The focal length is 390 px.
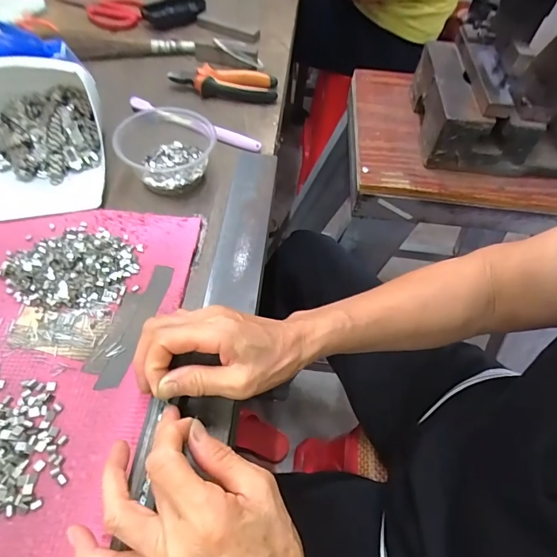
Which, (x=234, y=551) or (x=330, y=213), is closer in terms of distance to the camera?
(x=234, y=551)

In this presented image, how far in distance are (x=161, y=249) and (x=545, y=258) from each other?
338 mm

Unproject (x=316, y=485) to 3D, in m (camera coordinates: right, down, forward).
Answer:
(0.050, 0.274, 0.512)

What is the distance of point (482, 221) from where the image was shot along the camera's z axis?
56.1cm

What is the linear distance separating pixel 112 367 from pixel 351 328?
201 millimetres

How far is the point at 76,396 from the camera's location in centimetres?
30.5

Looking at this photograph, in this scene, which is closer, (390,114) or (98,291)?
(98,291)

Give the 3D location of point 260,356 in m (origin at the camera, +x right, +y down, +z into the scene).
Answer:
(-0.013, 0.056, 0.277)

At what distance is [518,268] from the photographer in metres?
0.323

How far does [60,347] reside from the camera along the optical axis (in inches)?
12.82

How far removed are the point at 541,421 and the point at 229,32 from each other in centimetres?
71.8

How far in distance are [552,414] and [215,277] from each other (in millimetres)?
281

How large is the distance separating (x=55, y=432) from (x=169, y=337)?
119 millimetres

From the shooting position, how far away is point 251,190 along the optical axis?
442 millimetres

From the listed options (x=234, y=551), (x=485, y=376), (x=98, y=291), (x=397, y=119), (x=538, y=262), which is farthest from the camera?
(x=397, y=119)

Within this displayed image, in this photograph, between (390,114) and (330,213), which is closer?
(390,114)

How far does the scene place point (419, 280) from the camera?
353 millimetres

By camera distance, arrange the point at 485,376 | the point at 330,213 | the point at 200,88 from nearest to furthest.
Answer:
the point at 485,376, the point at 200,88, the point at 330,213

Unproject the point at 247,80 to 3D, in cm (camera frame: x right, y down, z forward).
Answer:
(-4.4, -28.7, 56.2)

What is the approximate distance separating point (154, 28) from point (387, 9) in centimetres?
59.5

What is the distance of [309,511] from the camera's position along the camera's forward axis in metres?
0.470

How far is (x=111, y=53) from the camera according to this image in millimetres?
586

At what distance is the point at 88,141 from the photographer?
44.5cm
